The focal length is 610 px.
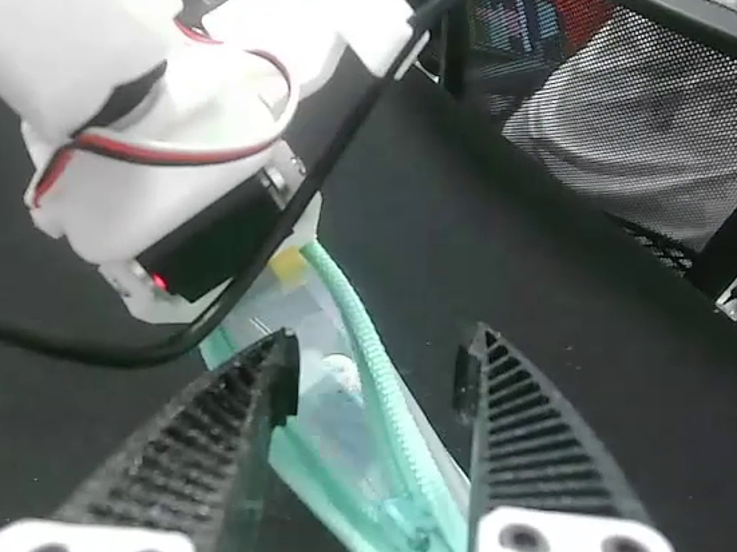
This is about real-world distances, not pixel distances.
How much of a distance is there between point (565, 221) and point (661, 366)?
143 mm

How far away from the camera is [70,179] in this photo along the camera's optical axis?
12.4cm

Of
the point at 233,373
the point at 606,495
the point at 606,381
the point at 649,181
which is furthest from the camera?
the point at 649,181

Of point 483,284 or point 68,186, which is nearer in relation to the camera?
point 68,186

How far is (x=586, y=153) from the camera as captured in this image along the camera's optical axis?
667 millimetres

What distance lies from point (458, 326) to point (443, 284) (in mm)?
38

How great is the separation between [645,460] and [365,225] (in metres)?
0.240

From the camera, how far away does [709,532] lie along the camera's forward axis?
13.64 inches

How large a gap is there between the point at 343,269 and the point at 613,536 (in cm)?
35.3

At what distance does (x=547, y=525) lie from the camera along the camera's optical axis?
3.09 inches

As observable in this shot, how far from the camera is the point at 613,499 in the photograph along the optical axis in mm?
85

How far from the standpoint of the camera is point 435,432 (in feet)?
1.153

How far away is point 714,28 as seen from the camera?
418 millimetres

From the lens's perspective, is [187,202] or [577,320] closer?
[187,202]

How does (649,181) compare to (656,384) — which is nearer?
(656,384)

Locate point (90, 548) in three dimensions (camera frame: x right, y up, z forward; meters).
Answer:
(-0.033, -0.032, 0.073)

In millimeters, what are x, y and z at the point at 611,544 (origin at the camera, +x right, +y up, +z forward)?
(30, -33, 78)

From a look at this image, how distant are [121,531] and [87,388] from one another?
0.281 meters

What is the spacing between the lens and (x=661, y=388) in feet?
1.350

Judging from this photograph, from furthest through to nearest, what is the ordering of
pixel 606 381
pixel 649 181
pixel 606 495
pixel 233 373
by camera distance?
pixel 649 181
pixel 606 381
pixel 233 373
pixel 606 495

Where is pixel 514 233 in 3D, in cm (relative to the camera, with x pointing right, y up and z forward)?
(11.6, 3.4, 48.7)

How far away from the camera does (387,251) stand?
445mm

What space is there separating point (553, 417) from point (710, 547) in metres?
0.313
